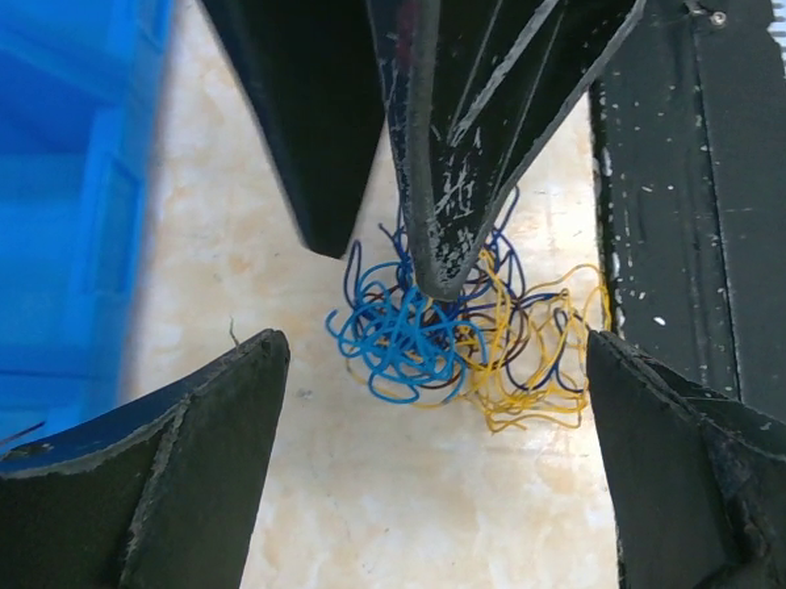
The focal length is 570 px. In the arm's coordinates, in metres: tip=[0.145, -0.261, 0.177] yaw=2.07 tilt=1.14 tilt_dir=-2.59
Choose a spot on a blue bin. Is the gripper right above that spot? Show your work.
Blue bin: at (17, 44)
Where the gripper would land: (463, 389)
Offset right in the picture ≈ -0.197 m
Offset up in the picture ≈ 0.146 m
Picture right, in the arm's axes = (cos(yaw), sin(yaw)) = (cos(2.07), sin(2.07)) = (-0.479, 0.878)
Picture up, in the arm's axes = (-sin(yaw), cos(yaw)) = (-0.878, -0.479)
Move = offset right × picture right + offset up × picture up = -0.197 × (-0.479, 0.878) + 0.146 × (-0.878, -0.479) = (-0.034, -0.243) m
New position = tip + move = (0.145, -0.261) + (-0.034, -0.243) = (0.111, -0.504) m
Distance to move = √((-0.034)² + (-0.243)²) = 0.245 m
Lined up (within 0.02 m)? 0.245 ≥ 0.02, so no
